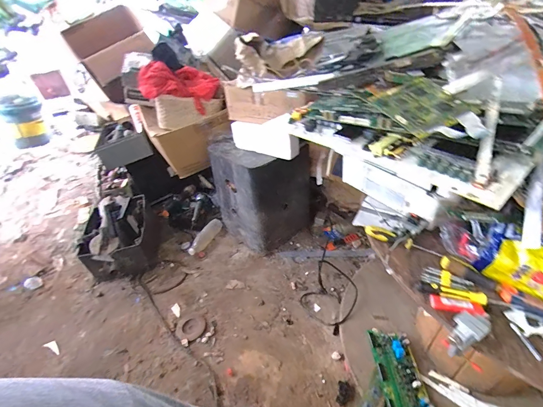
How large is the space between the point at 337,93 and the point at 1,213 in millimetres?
1667

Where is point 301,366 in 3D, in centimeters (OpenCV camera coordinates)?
(8.9, 48.7, 88.6)

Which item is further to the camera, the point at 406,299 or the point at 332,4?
the point at 332,4

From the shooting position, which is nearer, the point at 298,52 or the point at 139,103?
the point at 298,52

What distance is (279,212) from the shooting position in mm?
1167

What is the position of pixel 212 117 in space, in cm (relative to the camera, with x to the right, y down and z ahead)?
(-23.0, -33.7, 115.8)

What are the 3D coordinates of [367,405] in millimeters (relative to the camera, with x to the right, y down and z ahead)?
(246, 516, 757)

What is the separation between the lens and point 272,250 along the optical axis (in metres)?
1.210

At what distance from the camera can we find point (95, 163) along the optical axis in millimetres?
1756

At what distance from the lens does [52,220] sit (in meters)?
1.395

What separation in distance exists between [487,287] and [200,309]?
85.8 cm

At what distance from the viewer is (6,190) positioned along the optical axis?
1.563 metres

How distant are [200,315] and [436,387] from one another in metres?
0.728

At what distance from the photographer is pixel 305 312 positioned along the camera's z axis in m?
1.012

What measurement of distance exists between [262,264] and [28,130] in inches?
72.72

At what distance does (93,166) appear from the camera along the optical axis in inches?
68.47

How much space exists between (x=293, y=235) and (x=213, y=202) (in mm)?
432

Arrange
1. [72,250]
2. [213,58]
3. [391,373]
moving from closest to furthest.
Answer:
[391,373] < [72,250] < [213,58]

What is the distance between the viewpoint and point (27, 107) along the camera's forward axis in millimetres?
1850

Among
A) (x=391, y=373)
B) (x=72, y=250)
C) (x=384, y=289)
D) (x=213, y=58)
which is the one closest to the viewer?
(x=391, y=373)

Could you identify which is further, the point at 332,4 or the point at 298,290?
the point at 332,4

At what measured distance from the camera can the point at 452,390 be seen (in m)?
0.766

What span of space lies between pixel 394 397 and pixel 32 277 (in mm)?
1337
